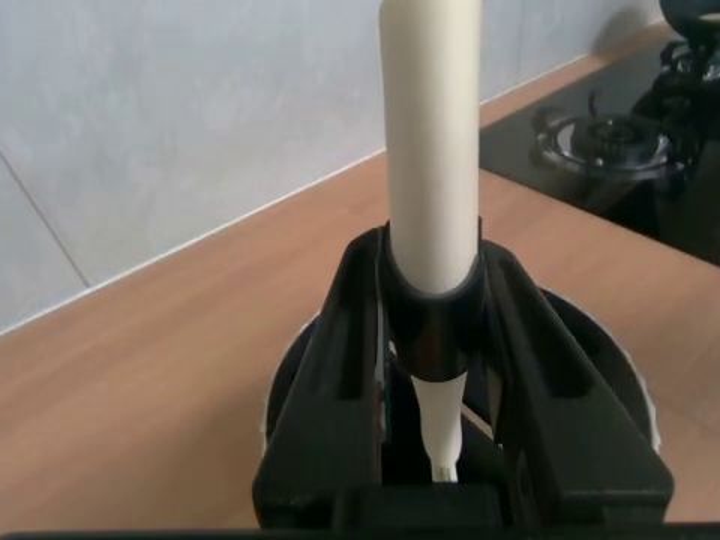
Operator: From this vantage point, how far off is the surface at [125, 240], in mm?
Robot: Around 613 millimeters.
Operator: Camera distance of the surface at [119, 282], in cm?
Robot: I'd say 60.9 centimeters.
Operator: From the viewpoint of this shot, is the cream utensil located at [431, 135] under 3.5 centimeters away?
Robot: No
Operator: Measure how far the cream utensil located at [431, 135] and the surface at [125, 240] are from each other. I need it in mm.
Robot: About 612 millimeters apart.
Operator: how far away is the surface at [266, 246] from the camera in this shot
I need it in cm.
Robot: Around 63.9 centimeters.
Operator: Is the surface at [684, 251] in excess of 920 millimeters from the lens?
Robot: No
